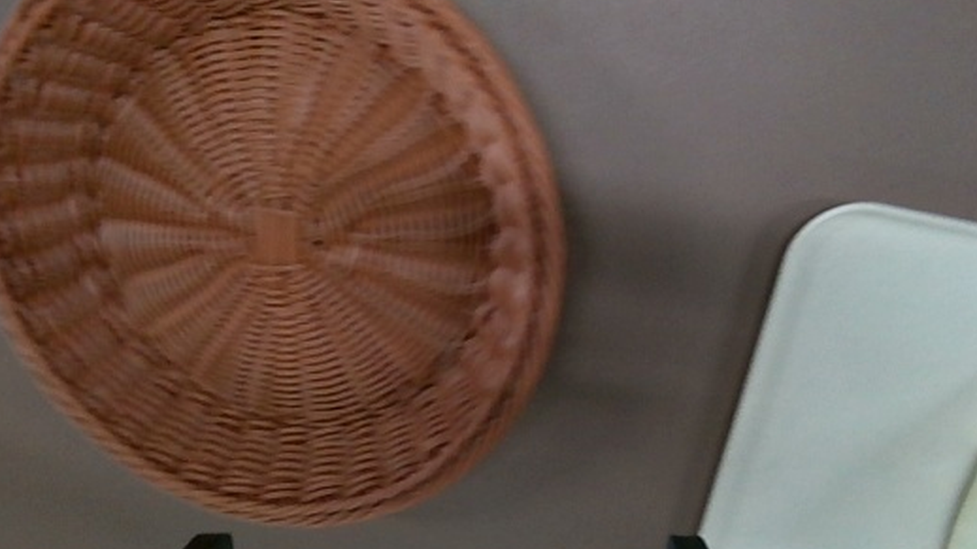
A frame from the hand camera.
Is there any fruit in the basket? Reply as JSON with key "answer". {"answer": "no"}
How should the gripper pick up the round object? Grip it gently by its rim so the weave isn't crushed.
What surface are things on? A plain grey-brown surface
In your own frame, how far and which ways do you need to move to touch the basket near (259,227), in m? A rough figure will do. 0.12 metres to the left, 0.06 metres up, 0.23 metres forward
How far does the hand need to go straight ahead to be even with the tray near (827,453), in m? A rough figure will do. around 0.22 metres
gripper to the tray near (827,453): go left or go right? right
